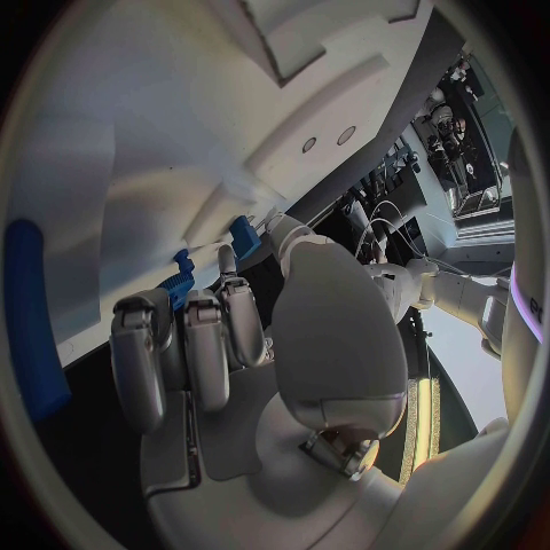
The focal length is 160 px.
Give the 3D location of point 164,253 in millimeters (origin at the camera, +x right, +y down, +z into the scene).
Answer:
(-82, -13, 103)

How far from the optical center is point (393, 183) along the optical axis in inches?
39.24

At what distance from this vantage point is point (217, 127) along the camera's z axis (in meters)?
0.053

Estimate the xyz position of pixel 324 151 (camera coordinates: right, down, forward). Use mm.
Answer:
(48, -88, 117)

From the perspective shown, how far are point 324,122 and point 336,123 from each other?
0.015 metres

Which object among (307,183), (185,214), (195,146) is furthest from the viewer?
(307,183)

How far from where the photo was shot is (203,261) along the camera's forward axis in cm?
18.3

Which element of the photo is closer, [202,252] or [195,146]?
[195,146]

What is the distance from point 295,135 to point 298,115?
0.010 m

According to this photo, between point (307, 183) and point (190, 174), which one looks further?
point (307, 183)

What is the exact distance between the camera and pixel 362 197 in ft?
1.982

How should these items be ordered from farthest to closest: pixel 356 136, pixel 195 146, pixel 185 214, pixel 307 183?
pixel 307 183 → pixel 356 136 → pixel 185 214 → pixel 195 146

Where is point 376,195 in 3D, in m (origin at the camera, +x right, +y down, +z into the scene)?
(0.471, -0.284, 0.564)

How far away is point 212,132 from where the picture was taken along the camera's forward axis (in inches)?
2.09

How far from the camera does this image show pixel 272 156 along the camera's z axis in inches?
3.32

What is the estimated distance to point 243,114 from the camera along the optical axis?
0.178ft

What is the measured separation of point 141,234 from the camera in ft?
0.224

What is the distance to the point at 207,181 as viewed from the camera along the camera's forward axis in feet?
0.252

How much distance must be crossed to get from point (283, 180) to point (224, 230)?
0.062 metres

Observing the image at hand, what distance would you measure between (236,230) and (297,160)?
2.67 inches

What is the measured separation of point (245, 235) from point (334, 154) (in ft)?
0.371

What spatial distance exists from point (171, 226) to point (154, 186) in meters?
0.034

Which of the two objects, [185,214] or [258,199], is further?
[258,199]
